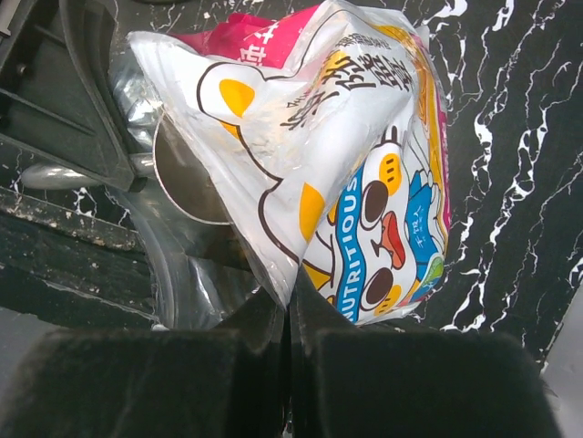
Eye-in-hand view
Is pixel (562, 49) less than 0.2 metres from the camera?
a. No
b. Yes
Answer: a
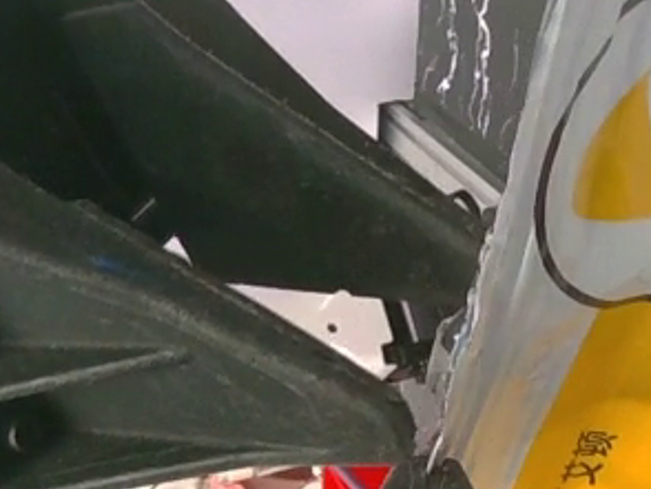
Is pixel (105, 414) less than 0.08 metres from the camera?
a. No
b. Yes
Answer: a
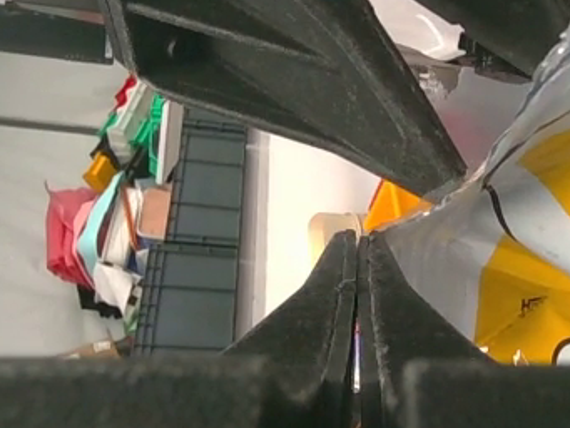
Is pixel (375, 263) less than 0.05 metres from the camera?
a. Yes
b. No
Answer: b
